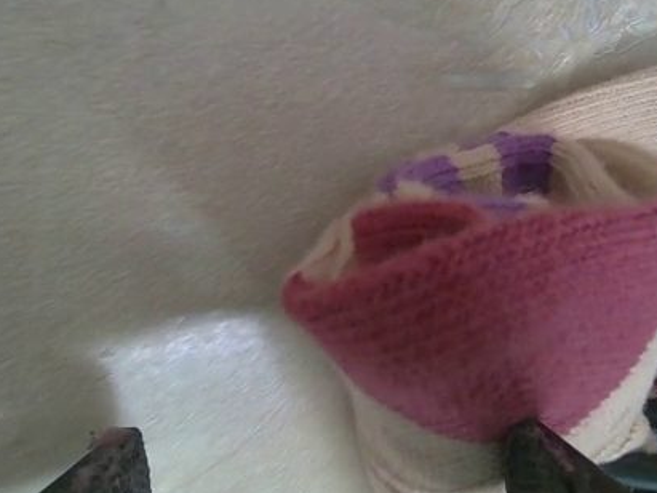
Guess how far the spot at [473, 293] is from the lens. Answer: About 7.7 centimetres.
What's the camera depth reading for the spot at [189, 328]? Answer: About 10.3 centimetres.
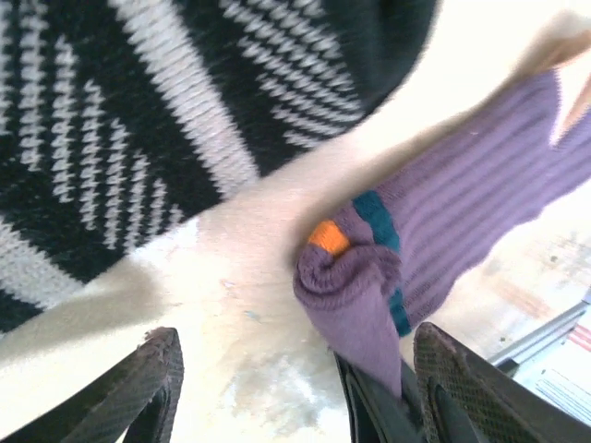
Guess how far the spot at [139, 367] is from the lens. Answer: About 7.3 centimetres.
What's the camera depth reading for the spot at [279, 427]? Answer: About 17.4 centimetres.
